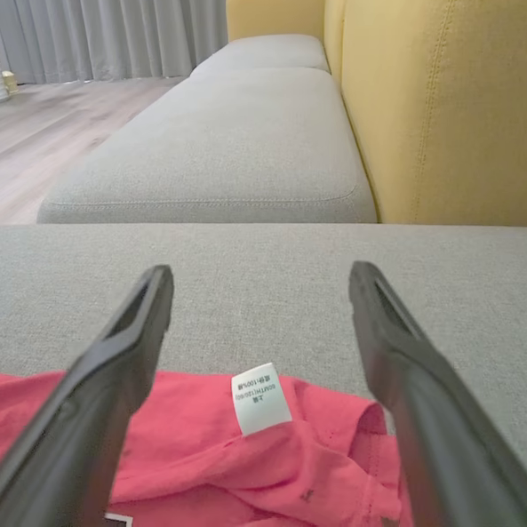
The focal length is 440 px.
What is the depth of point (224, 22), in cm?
357.2
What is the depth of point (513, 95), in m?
0.500
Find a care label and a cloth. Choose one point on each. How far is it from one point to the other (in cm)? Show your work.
Care label: pixel (256, 387), depth ≈ 22.0 cm
Cloth: pixel (303, 472), depth ≈ 20.9 cm
Offset across the image ≈ 4.3 cm
Depth offset = 22.0 - 20.9 = 1.1 cm
Distance = √(offset across the image² + depth offset²) = √(4.3² + 1.1²) = 4.4 cm
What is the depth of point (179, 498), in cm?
22.1
